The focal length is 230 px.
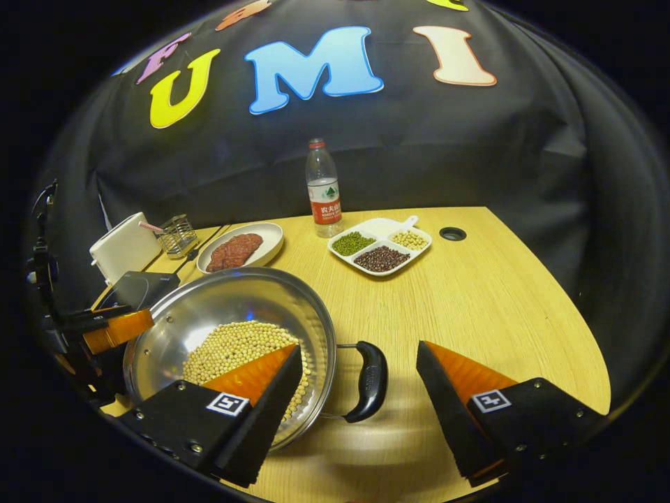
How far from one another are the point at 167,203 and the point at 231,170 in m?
0.343

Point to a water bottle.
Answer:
(323, 188)

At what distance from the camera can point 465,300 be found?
252 mm

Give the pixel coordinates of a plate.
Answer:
(270, 242)

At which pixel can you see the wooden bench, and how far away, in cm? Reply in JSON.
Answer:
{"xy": [494, 307], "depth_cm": 22.6}

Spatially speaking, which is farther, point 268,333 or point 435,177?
point 435,177

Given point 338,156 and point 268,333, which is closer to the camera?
point 268,333

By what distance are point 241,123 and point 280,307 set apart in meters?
0.547

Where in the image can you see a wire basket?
(176,236)

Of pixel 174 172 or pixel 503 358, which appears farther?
pixel 174 172

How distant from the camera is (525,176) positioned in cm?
38.7

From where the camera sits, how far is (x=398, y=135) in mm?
439

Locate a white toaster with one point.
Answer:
[121, 248]

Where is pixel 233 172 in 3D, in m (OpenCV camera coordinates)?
(-0.295, -0.256, 0.558)

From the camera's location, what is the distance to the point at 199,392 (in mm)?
68

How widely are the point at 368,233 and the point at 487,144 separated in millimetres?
392

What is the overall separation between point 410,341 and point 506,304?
0.481 feet

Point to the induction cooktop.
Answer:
[138, 288]

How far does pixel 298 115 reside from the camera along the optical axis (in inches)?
17.70

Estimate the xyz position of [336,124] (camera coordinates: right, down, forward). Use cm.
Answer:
(-0.5, -34.3, 45.2)

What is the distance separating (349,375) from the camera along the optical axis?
7.81 inches

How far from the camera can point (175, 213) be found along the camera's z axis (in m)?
0.665

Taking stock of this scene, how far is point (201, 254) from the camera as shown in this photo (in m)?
0.448
